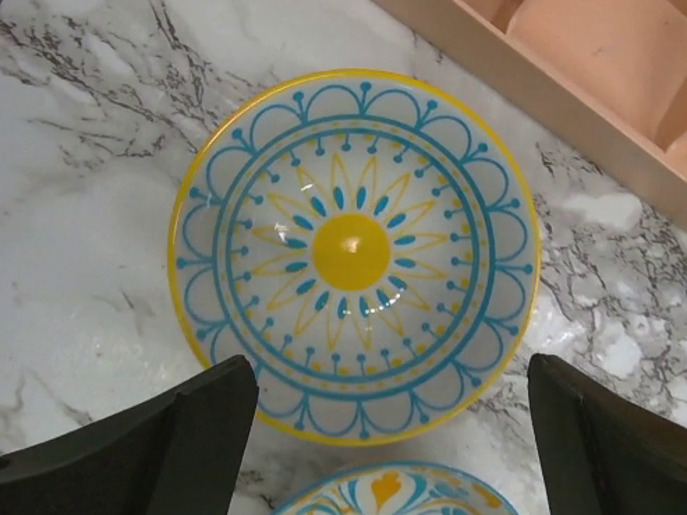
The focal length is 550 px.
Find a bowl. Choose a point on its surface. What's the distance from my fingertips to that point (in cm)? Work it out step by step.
Where the fingertips would meet: at (391, 367), depth: about 14.9 cm
Bowl: at (354, 242), depth: about 22.0 cm
Forward = object depth - fingertip depth = 22.0 - 14.9 = 7.1 cm
Right of the fingertips: about -1.8 cm
Down from the fingertips: about -4.1 cm
Distance = sqrt(forward^2 + right^2 + down^2) = sqrt(7.1^2 + (-1.8)^2 + (-4.1)^2) = 8.4 cm
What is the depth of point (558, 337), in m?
0.26
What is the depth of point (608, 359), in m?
0.27
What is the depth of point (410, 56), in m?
0.22
